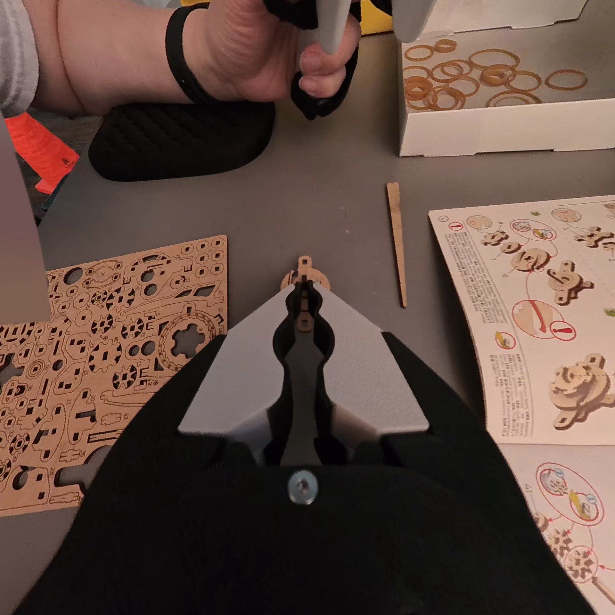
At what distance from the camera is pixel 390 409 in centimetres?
6.9

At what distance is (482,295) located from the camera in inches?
5.61

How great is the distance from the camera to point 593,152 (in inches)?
7.41

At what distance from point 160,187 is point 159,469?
0.844 ft

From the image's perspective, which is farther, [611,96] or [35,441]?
[611,96]

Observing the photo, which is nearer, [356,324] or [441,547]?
[441,547]

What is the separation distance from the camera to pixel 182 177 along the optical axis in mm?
242

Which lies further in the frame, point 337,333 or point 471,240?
point 471,240

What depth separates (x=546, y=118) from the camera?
174 mm

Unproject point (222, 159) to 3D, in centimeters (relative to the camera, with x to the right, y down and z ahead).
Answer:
(-7.6, -13.1, 22.9)

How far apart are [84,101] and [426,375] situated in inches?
16.11

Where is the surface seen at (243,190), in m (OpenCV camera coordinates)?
(-0.056, -0.102, 0.223)

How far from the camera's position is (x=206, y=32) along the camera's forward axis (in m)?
0.18

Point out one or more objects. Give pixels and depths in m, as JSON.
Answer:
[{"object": "instruction sheet", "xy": [532, 316], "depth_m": 0.132}, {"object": "thin wooden stick", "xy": [396, 242], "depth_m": 0.176}, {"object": "white box tray", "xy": [505, 133], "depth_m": 0.186}, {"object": "grey table", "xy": [299, 206], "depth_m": 0.207}]

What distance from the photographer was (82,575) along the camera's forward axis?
40mm

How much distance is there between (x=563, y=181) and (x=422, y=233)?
0.350ft

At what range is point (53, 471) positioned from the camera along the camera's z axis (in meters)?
0.15

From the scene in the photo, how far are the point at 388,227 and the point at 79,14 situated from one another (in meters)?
0.33
